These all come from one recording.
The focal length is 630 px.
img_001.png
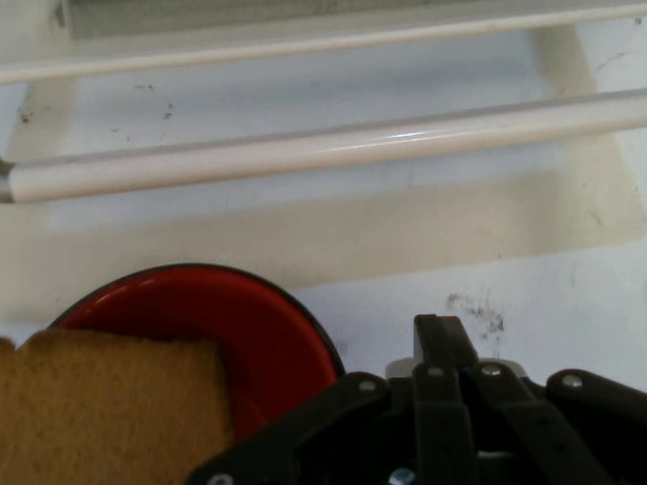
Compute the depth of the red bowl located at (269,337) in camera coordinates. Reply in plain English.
13.5 inches, roughly.
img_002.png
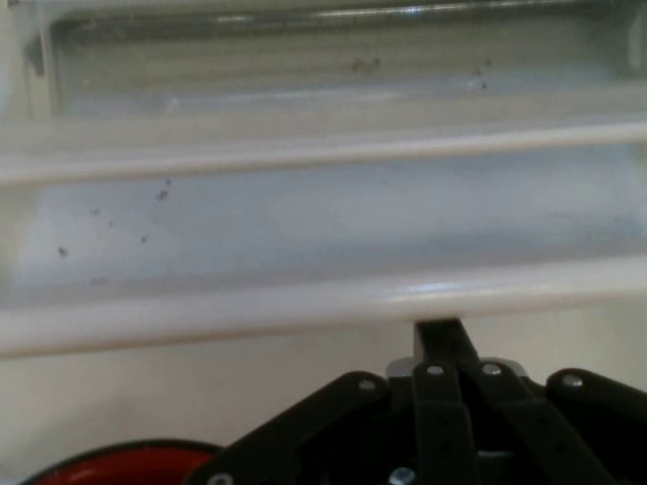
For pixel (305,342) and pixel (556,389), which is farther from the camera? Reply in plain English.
It would be pixel (305,342).
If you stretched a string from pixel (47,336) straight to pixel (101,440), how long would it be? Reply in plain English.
Around 4.6 inches, point to point.
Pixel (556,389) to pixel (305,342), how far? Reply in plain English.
That's roughly 7.5 inches.
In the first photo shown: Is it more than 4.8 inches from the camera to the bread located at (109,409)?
yes
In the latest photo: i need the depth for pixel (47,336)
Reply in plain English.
Estimated at 7.8 inches.
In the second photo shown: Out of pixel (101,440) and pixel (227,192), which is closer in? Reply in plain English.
Pixel (101,440) is the nearer one.
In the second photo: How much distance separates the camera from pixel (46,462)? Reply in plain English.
It's about 11.4 inches away.
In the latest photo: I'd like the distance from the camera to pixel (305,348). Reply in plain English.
Estimated at 12.3 inches.
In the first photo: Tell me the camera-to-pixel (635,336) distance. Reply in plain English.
The depth is 14.3 inches.
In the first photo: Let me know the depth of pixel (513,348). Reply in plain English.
Around 14.3 inches.
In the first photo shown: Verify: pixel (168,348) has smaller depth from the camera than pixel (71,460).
no
